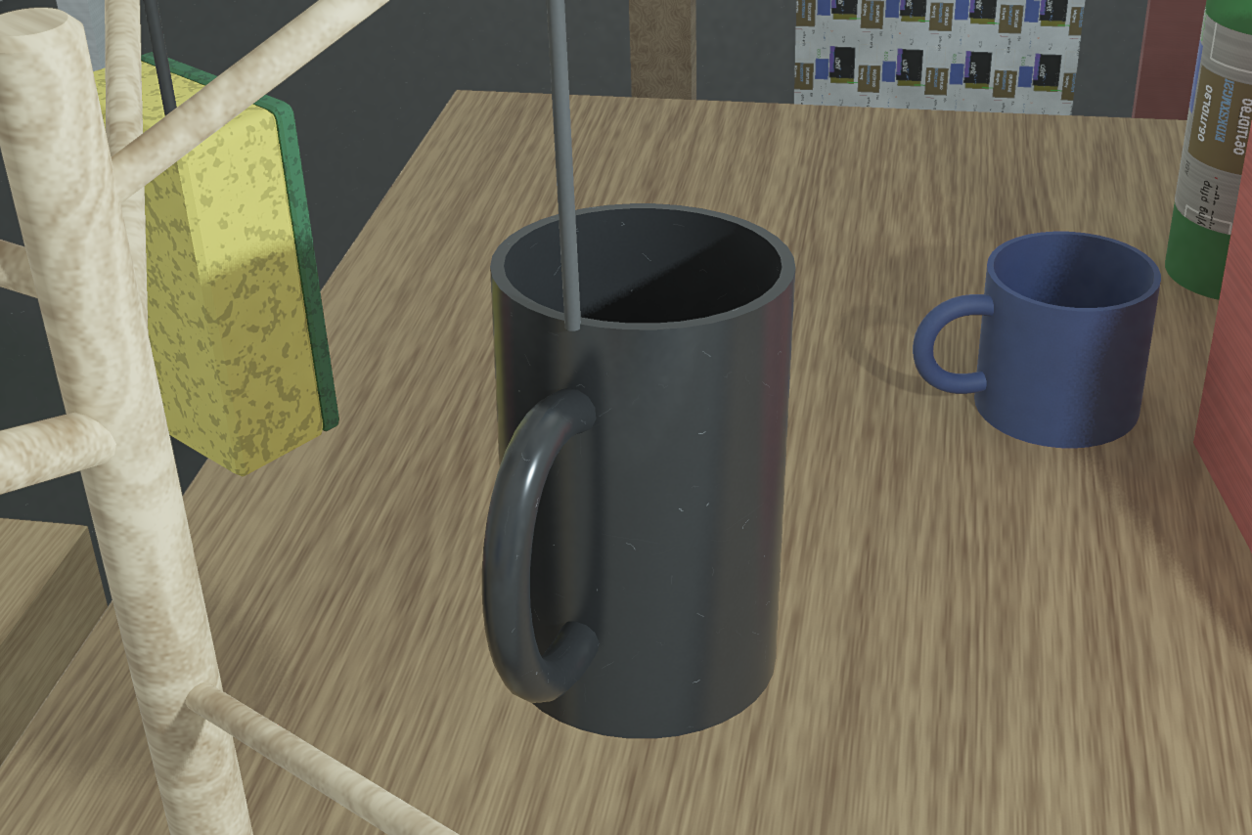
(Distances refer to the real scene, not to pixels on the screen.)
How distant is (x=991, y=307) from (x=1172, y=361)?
0.439ft

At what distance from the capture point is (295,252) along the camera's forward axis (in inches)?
20.45

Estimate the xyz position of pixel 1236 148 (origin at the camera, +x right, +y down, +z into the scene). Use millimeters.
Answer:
(318, -140, 893)

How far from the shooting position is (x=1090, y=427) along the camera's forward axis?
818 mm

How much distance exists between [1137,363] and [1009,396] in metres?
0.06

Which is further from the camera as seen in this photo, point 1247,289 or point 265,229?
point 1247,289

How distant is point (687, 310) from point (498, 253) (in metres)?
0.06

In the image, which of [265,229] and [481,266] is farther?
[481,266]

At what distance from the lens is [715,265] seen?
40.9cm

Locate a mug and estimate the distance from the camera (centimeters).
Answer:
[639, 468], 36.8 centimeters

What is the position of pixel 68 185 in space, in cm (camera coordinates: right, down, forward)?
(-9.1, -3.8, 28.0)

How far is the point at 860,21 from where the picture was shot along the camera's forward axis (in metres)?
2.38

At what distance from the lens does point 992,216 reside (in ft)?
3.39

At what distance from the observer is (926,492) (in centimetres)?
79.7

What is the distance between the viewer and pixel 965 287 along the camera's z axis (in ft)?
3.15

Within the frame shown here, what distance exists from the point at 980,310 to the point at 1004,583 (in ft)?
0.47

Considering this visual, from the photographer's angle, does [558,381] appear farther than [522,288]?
No

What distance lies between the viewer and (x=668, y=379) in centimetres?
35.7
